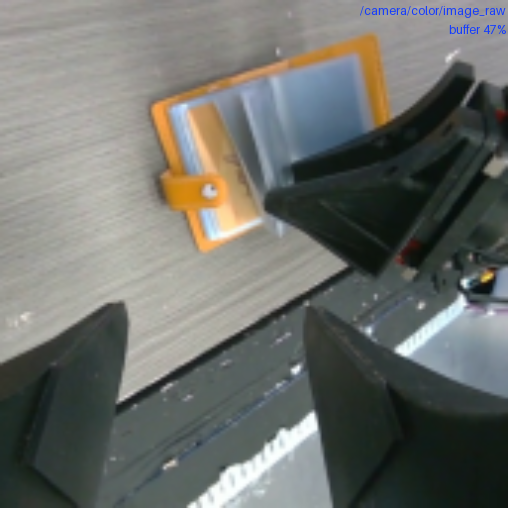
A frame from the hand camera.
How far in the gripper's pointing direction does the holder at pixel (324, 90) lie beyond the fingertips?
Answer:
18.6 centimeters
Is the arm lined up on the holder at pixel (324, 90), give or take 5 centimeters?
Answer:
No
